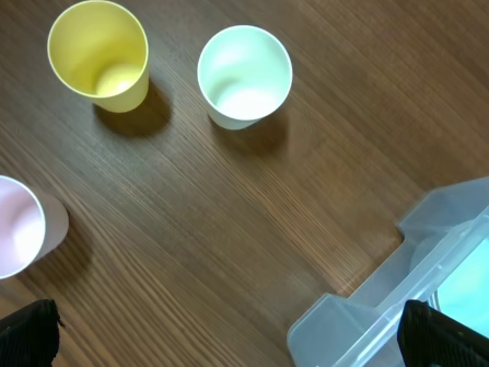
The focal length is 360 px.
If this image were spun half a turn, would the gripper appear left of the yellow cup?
yes
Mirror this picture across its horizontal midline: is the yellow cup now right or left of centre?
left
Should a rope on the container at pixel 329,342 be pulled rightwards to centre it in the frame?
no
